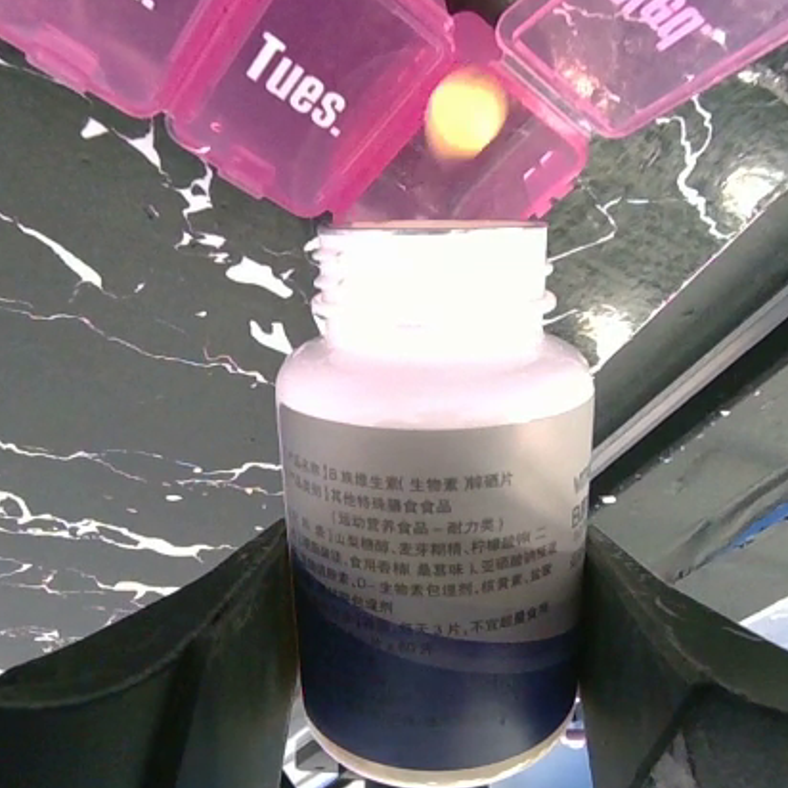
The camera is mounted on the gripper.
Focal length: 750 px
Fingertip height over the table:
5.1 cm
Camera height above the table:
12.8 cm
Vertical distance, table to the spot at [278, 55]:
2.3 cm
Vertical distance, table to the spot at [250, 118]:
2.3 cm
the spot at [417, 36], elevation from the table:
2.1 cm
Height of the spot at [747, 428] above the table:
0.0 cm
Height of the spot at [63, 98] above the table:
0.0 cm
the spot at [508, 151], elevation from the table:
2.3 cm
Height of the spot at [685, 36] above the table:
2.3 cm
